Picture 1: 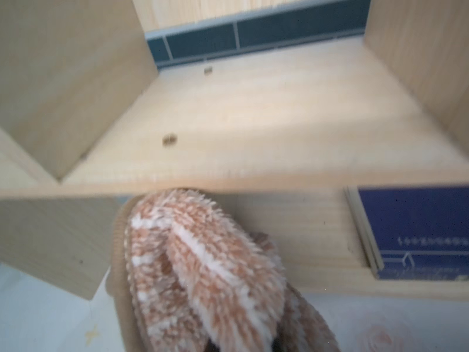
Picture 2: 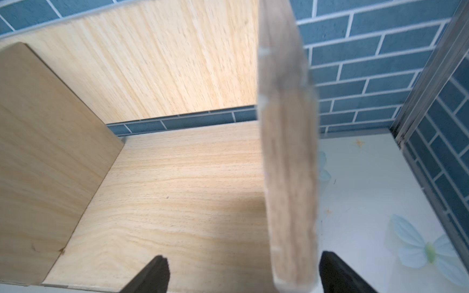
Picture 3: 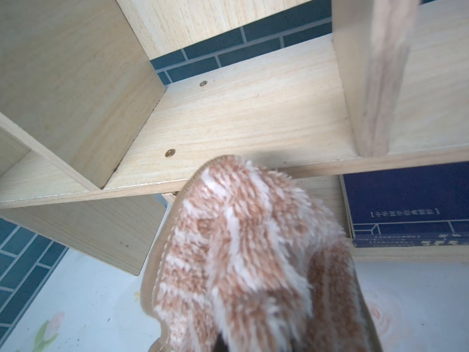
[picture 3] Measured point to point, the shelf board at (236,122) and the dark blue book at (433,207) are 195 millimeters apart.
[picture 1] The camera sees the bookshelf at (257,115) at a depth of 108 millimeters.
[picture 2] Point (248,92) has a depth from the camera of 162 millimeters.
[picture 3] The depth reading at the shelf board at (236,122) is 159 millimeters.
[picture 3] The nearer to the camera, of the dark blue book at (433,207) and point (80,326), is the dark blue book at (433,207).
